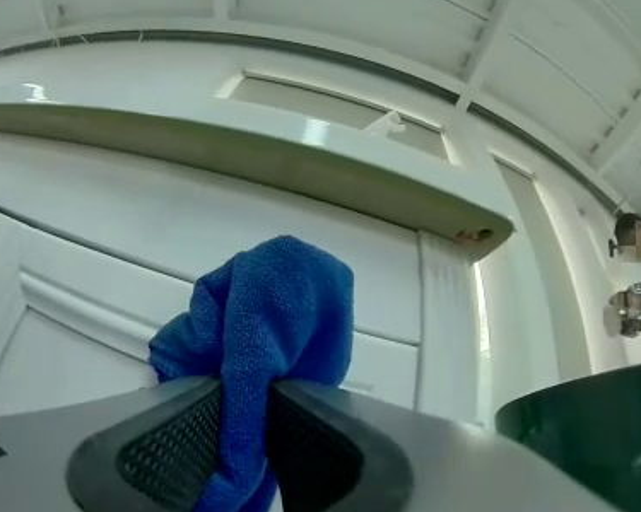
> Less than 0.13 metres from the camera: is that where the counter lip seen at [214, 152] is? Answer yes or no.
no
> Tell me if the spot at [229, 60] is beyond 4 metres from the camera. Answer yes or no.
no
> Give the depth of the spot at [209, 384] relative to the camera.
The spot at [209, 384] sits about 0.089 metres away.
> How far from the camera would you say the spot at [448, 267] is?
I'd say 0.207 metres.
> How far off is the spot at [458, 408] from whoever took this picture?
0.151 metres, roughly.
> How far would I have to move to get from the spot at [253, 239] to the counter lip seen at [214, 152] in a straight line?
roughly 0.076 metres
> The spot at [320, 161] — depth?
Close to 0.176 metres.
